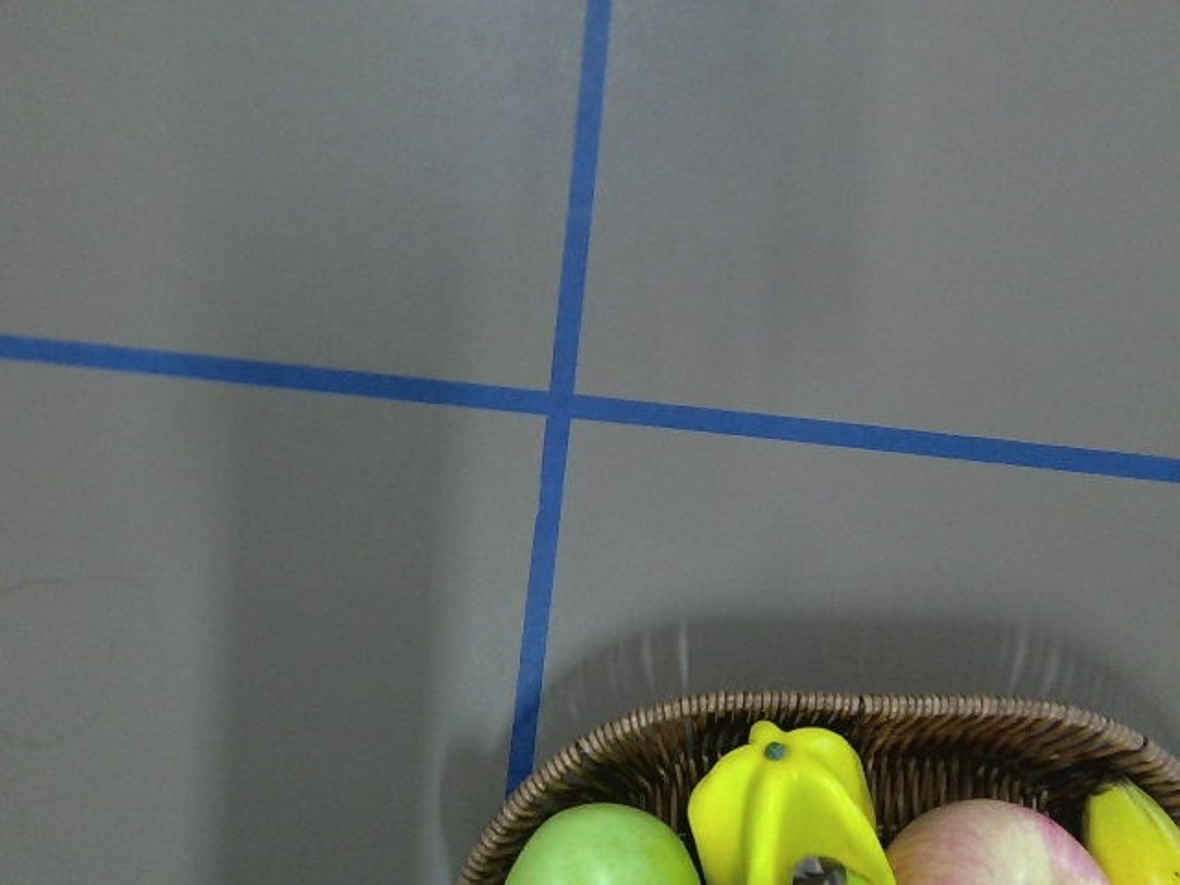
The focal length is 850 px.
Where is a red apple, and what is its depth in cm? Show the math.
Pixel: (972, 839)
Endpoints: (893, 841), (1077, 841)
Size in pixels = 1077 - 893 = 184 px
Physical size ~ 6.1 cm
Distance = focal length * physical size / size in pixels = 850 * 6.1 / 184 = 28.2 cm
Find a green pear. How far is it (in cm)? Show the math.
Pixel: (600, 843)
Endpoints: (526, 843), (683, 843)
Size in pixels = 683 - 526 = 157 px
Physical size ~ 5.6 cm
Distance = focal length * physical size / size in pixels = 850 * 5.6 / 157 = 30.3 cm
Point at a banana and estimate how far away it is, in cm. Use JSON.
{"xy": [1129, 834], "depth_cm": 29.9}
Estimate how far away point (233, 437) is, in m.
0.34
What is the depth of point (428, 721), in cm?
34.3
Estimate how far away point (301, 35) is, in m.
0.34
